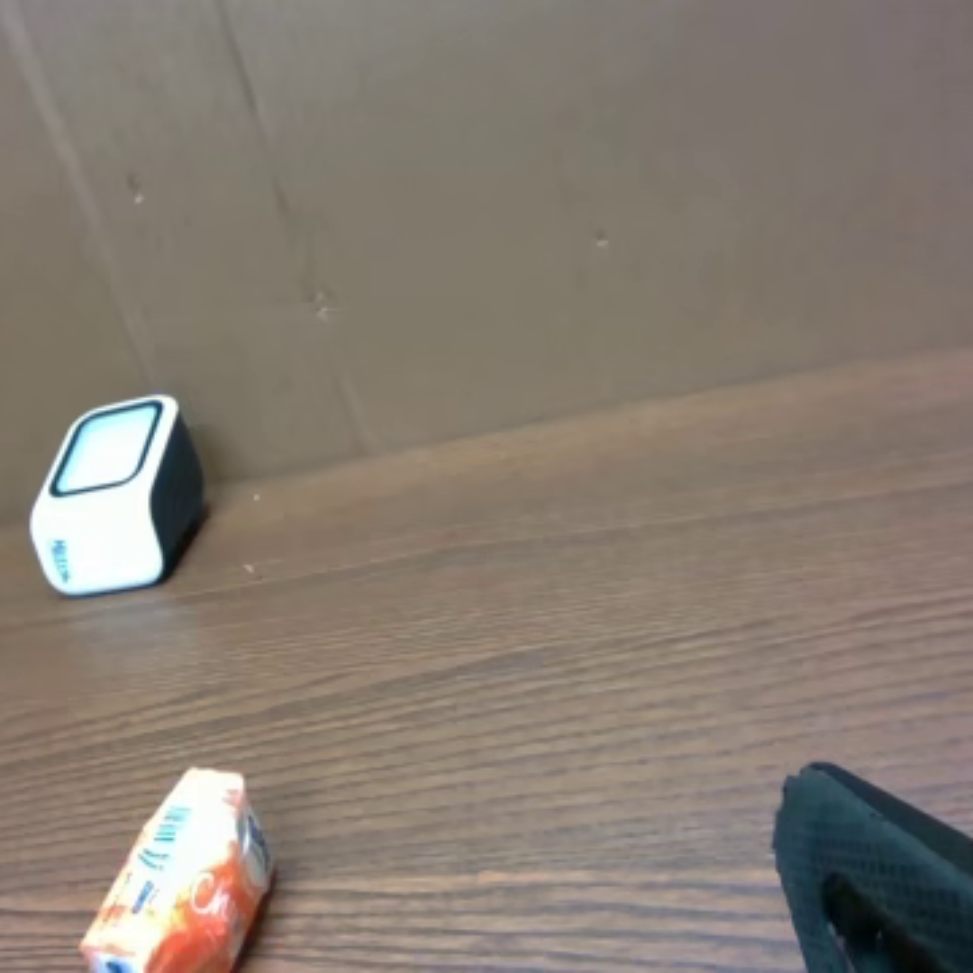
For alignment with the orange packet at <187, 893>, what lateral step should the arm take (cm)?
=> left by 5.7 cm
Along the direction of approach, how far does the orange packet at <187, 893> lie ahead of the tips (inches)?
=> around 5.0 in
